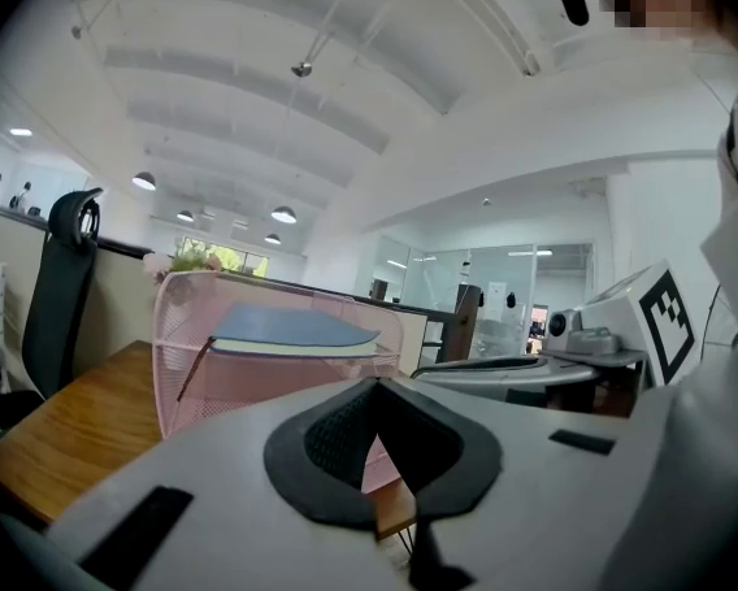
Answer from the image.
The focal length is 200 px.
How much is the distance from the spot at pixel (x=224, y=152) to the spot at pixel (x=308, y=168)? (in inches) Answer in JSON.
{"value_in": 75}

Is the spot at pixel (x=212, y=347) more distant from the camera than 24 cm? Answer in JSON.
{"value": false}

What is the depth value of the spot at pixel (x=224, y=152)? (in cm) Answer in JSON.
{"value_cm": 295}

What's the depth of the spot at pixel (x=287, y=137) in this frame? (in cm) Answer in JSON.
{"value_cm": 276}

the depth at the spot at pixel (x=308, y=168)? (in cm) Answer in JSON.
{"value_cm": 353}

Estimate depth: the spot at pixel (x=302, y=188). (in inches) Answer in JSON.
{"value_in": 169}

